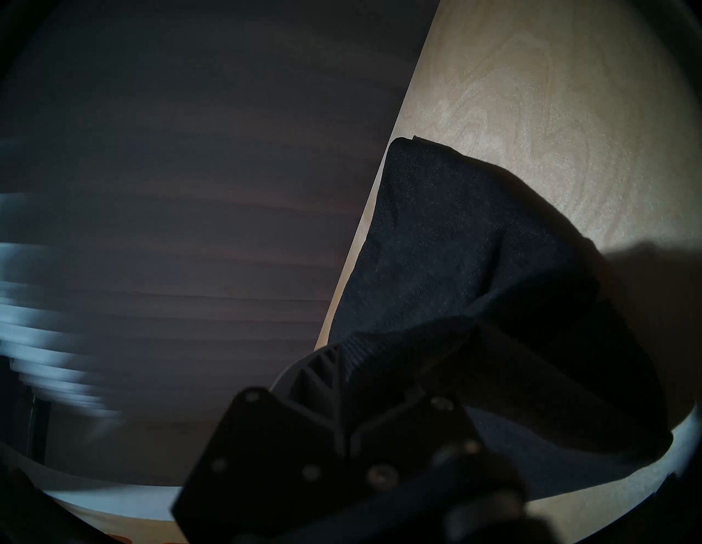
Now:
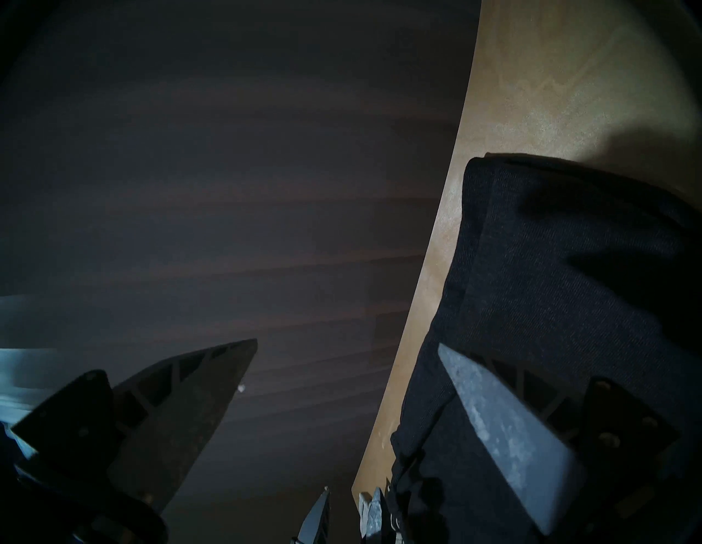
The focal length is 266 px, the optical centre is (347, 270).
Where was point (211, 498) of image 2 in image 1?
[169, 413]
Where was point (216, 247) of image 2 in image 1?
[210, 173]
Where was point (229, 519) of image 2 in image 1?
[182, 436]
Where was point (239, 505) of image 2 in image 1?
[193, 424]
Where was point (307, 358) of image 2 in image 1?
[278, 295]
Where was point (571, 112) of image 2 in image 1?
[460, 105]
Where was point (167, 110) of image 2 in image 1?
[189, 43]
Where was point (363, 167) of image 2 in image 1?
[358, 127]
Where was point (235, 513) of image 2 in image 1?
[188, 431]
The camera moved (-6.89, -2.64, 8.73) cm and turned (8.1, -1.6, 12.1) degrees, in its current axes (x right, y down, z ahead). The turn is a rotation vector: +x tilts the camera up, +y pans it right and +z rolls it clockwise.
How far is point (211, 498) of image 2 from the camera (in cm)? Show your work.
Match in image 1: (169, 413)
Lens distortion: too large to triangulate
Depth by eye ≈ 168.3 cm
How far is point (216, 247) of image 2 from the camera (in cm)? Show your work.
Match in image 1: (210, 173)
Lens distortion: small
With the camera's turn undone = (210, 173) rotated by (-8.1, 1.6, -12.1) degrees = (211, 243)
Disparity in x = 211 − 216 = -5 px, too small to triangulate
Depth by eye ≈ 73.6 cm
